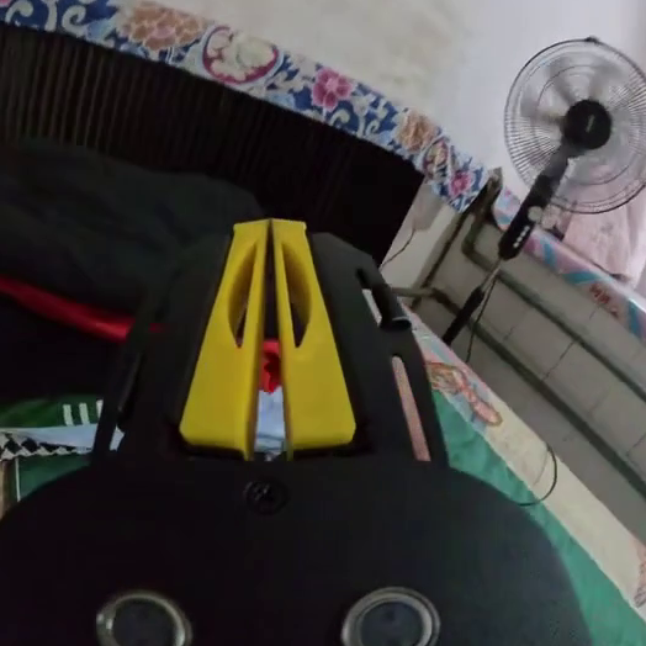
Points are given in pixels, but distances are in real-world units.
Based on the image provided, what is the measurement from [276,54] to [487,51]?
871mm

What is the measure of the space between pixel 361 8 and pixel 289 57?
0.999ft

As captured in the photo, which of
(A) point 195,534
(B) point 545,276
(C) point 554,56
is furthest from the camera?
(B) point 545,276

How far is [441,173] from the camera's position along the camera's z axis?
1.04 meters

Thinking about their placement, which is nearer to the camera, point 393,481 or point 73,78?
point 393,481

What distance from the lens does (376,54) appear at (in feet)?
2.48

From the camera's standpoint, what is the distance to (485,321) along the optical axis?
1.39 m

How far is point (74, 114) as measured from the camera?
467 mm

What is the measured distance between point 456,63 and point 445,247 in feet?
2.52

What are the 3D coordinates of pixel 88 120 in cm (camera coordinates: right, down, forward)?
(-45.9, -37.4, 48.8)

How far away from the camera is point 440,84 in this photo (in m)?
0.91

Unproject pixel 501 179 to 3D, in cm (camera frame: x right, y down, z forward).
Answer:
(73.3, -52.6, 121.4)

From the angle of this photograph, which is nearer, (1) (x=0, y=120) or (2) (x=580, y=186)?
(1) (x=0, y=120)

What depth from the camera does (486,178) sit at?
3.860ft

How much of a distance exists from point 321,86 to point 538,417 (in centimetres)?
137.2

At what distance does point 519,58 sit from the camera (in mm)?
999

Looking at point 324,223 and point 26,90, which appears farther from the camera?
point 324,223

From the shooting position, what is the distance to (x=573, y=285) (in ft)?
3.64

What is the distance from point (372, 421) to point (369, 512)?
0.069 ft

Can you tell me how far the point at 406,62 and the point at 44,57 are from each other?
0.95 m

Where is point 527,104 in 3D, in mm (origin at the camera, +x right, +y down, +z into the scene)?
(616, -572, 769)

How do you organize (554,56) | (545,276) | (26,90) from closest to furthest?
(26,90), (554,56), (545,276)

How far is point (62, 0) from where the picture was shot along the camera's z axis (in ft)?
1.00
